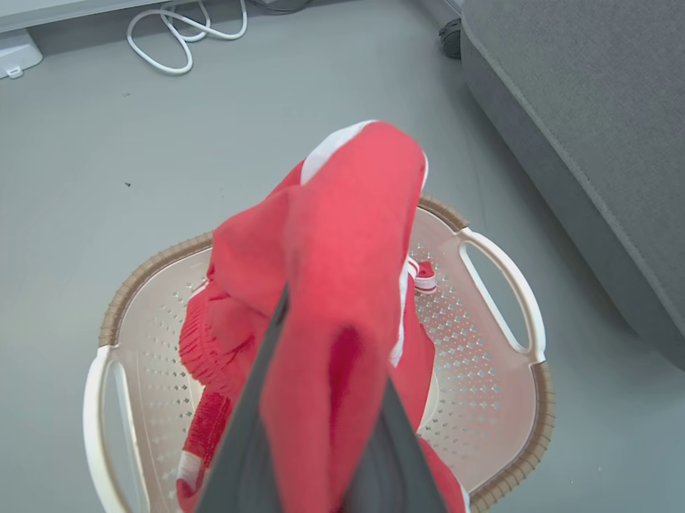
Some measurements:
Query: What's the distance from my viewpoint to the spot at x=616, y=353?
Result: 0.440 m
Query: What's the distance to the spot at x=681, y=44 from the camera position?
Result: 0.264 m
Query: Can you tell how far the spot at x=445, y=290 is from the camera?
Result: 0.330 m
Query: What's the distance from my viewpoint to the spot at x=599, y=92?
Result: 0.331 m
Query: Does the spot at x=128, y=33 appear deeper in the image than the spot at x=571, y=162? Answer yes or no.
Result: yes
